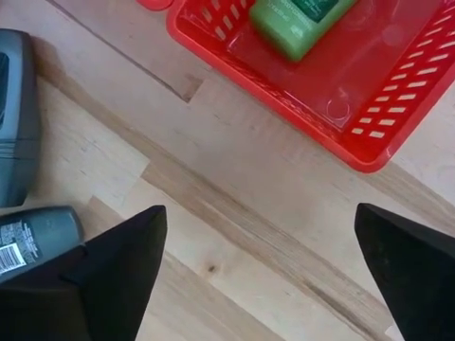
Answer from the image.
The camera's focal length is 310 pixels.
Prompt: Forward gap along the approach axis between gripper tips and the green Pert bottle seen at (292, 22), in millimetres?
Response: The green Pert bottle seen at (292, 22) is 75 mm ahead.

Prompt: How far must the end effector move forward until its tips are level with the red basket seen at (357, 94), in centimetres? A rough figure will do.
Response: 9 cm ahead.

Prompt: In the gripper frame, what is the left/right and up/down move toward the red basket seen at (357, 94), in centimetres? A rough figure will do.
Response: Aligning the claw with the red basket seen at (357, 94) in the tool frame takes 6 cm to the right and 3 cm up.

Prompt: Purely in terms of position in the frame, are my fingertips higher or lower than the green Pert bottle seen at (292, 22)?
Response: The fingertips are lower in the frame.

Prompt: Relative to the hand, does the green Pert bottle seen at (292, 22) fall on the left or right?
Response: Right, I think.

